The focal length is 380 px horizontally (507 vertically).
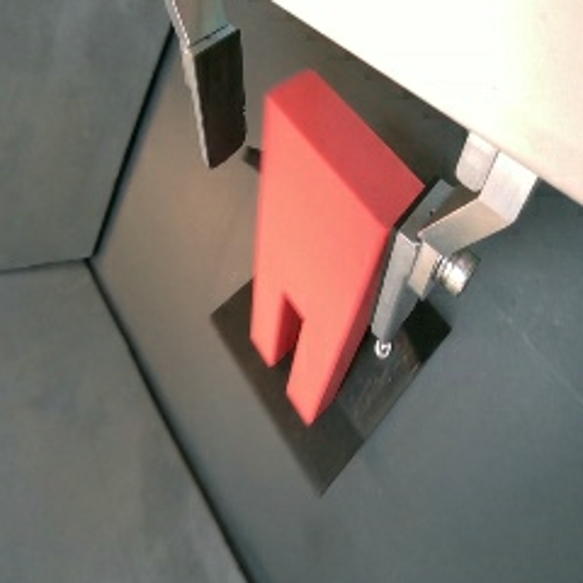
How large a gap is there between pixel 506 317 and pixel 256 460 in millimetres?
199

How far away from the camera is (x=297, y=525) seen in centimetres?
29.1

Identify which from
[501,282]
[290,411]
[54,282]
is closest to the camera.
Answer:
[501,282]

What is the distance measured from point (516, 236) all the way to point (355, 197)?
124 millimetres

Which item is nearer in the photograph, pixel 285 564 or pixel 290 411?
pixel 290 411

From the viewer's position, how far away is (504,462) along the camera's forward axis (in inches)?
8.43

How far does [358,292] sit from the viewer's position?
0.148m

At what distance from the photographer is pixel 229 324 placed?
27.2cm

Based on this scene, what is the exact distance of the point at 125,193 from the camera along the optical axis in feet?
1.228

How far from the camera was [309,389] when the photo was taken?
0.223 meters

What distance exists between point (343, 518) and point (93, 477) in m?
0.226

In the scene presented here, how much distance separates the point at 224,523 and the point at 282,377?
14.1cm

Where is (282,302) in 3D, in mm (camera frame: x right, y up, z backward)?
(-5, -5, -210)

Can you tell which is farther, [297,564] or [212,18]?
[297,564]

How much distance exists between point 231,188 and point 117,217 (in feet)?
0.506

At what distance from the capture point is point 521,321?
20.6cm

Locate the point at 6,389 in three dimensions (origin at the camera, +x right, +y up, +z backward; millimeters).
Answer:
(-281, -73, -360)

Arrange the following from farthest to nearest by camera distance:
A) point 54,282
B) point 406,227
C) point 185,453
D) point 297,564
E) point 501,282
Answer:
point 54,282, point 185,453, point 297,564, point 501,282, point 406,227

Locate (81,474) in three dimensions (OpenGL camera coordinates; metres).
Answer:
(-0.191, -0.125, -0.335)

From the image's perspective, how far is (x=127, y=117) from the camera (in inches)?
13.60

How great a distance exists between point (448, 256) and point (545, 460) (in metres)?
0.152

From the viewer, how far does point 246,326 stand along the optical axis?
273 mm

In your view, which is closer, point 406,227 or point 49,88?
point 406,227
